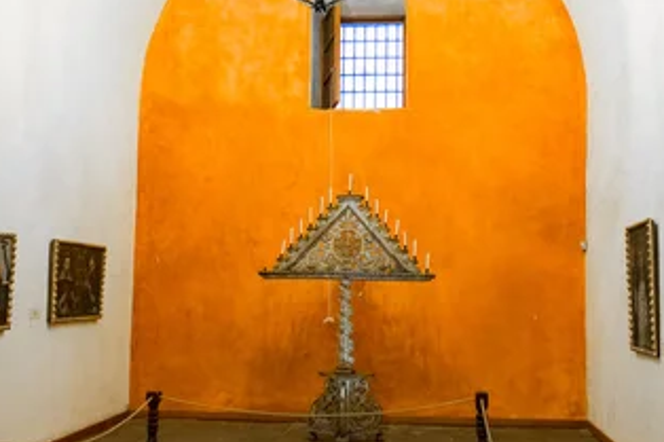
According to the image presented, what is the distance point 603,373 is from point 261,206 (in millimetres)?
5065

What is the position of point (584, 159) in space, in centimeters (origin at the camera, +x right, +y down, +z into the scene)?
(342, -83, 1260)

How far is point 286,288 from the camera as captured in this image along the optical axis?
12986mm

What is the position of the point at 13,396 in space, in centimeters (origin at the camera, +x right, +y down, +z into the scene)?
(-324, 178, 971)

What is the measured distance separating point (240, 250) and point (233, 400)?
206cm

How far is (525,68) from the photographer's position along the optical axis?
1283 cm

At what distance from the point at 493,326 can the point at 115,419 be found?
17.0ft

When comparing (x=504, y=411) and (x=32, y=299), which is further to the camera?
(x=504, y=411)

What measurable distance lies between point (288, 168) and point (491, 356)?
3.78 meters

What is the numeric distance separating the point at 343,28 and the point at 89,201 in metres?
4.63

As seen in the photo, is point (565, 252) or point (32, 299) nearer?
point (32, 299)

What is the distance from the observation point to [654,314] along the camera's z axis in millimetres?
8811

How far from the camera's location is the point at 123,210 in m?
12.8

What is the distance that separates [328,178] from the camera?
512 inches

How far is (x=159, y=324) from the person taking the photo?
13230 millimetres

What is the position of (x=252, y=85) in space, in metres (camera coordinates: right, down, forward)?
(-1.12, -1.92, 13.26)

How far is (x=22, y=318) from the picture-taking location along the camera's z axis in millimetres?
10019

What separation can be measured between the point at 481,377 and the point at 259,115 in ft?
15.5

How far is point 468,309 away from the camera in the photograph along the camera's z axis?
1272 cm

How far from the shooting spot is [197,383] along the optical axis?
1309 cm
